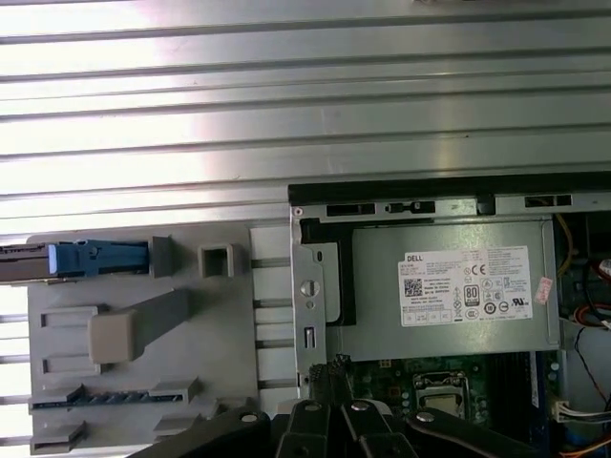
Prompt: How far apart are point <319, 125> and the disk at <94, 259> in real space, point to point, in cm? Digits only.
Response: 24

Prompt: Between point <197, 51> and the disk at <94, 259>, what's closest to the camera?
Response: disk at <94, 259>

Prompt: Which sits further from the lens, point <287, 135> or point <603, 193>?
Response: point <287, 135>

